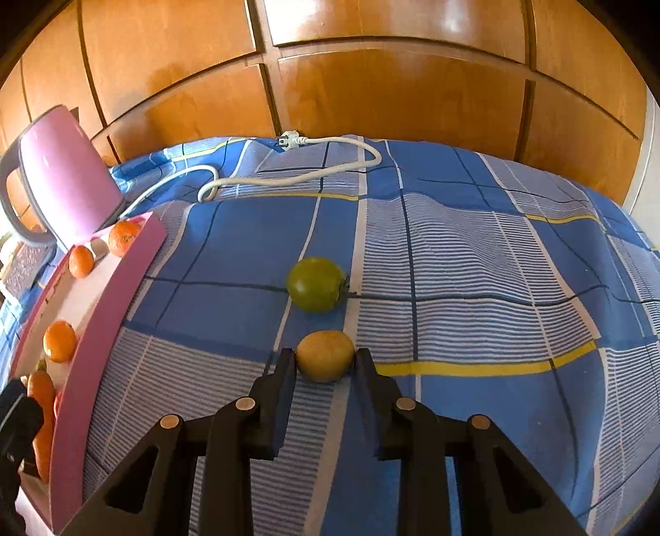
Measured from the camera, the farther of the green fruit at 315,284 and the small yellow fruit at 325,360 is the green fruit.
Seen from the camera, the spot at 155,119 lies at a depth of 306 millimeters.
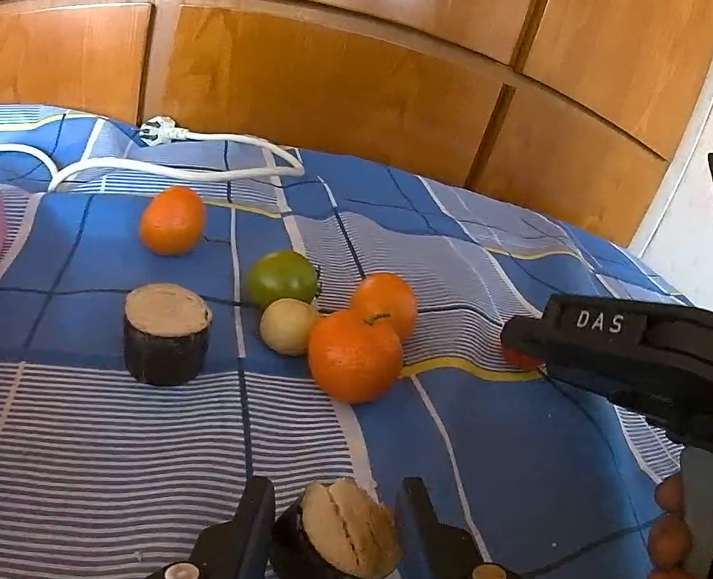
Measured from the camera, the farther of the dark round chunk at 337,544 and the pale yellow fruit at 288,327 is the pale yellow fruit.
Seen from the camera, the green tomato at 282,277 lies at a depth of 210 millimeters.
